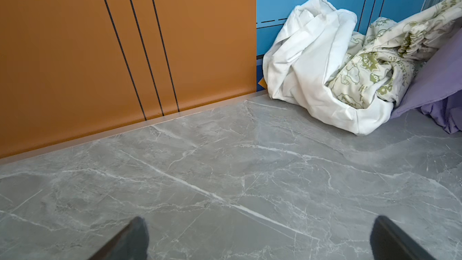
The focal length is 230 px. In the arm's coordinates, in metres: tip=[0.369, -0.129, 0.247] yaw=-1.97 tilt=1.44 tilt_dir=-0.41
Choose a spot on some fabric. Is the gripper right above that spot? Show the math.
Fabric: at (375, 74)
Going straight down, the gripper lands: below the picture
Gap right in the picture: about 0.217 m
Gap up in the picture: about 0.320 m
Picture right, in the arm's axes = (cos(yaw), sin(yaw)) = (cos(-1.97), sin(-1.97)) = (-0.389, -0.921)
Picture up, in the arm's axes = (-sin(yaw), cos(yaw)) = (0.921, -0.389)
Move = gap right * picture right + gap up * picture up = 0.217 * (-0.389, -0.921) + 0.320 * (0.921, -0.389) = (0.210, -0.324) m
Target = tip + move = (0.369, -0.129) + (0.210, -0.324) = (0.579, -0.453) m
Distance to move = sqrt(0.210^2 + (-0.324)^2) = 0.386 m
Lined up (within 0.02 m)? 0.386 >= 0.02, so no
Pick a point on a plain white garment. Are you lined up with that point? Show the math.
Plain white garment: at (305, 55)
Going straight down, the gripper lands: below the picture
Gap right in the picture: about 0.102 m
Gap up in the picture: about 0.414 m
Picture right, in the arm's axes = (cos(yaw), sin(yaw)) = (cos(-1.97), sin(-1.97)) = (-0.389, -0.921)
Picture up, in the arm's axes = (-sin(yaw), cos(yaw)) = (0.921, -0.389)
Move = gap right * picture right + gap up * picture up = 0.102 * (-0.389, -0.921) + 0.414 * (0.921, -0.389) = (0.342, -0.255) m
Target = tip + move = (0.369, -0.129) + (0.342, -0.255) = (0.711, -0.384) m
Distance to move = sqrt(0.342^2 + (-0.255)^2) = 0.427 m
Lined up (within 0.02 m)? 0.427 >= 0.02, so no
